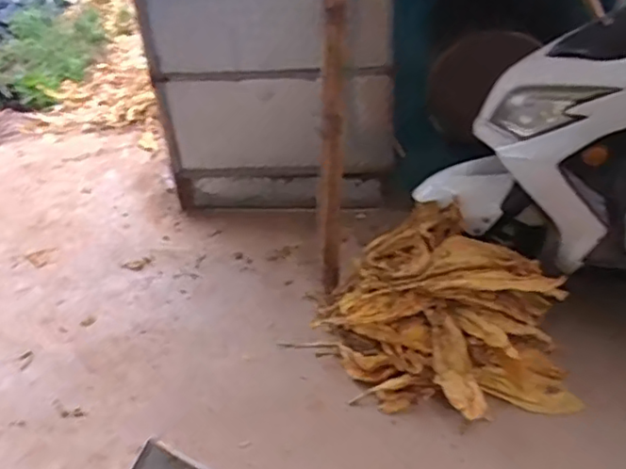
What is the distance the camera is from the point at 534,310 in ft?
5.866

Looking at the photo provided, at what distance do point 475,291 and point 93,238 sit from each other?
167.0cm

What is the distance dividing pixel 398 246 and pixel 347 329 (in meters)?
0.337

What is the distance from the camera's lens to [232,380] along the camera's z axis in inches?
71.01

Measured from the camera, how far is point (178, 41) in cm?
240.2

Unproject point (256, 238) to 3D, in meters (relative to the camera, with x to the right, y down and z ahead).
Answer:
(-0.231, 0.017, 2.567)

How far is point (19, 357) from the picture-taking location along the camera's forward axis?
6.610 ft

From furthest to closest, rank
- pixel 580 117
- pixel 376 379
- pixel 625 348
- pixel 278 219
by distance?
pixel 278 219 → pixel 625 348 → pixel 376 379 → pixel 580 117

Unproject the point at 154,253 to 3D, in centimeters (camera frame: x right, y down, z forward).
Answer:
(-64.3, 7.8, 253.0)

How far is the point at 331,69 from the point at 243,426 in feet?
3.720

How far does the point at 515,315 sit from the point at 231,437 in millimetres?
865

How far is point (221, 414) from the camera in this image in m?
1.693

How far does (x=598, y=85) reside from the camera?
167.9cm

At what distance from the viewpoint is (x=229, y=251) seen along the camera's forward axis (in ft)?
8.272

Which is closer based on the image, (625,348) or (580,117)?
(580,117)

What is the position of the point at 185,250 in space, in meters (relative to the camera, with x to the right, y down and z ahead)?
(-0.518, 0.063, 2.532)

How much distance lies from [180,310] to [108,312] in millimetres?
246

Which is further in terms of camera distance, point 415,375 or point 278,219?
point 278,219

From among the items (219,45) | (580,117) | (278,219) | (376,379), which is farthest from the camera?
(278,219)

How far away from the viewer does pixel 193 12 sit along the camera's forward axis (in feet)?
7.696

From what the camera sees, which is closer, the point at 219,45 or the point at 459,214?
the point at 459,214

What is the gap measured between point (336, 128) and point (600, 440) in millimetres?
1184

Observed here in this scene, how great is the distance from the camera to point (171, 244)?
257.3 cm
